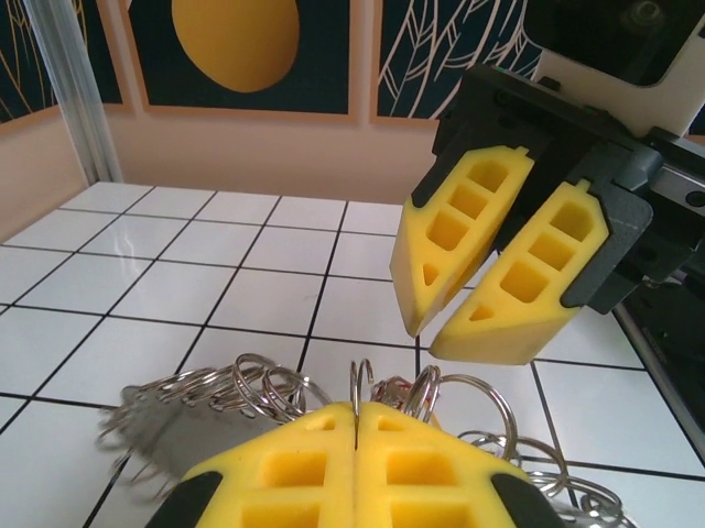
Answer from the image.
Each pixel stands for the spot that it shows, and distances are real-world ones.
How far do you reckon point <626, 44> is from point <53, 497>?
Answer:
37.1 centimeters
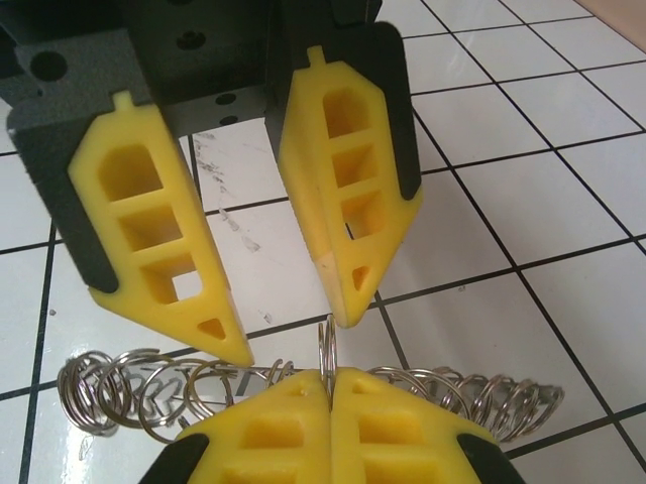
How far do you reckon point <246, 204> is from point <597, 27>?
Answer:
48.3 centimeters
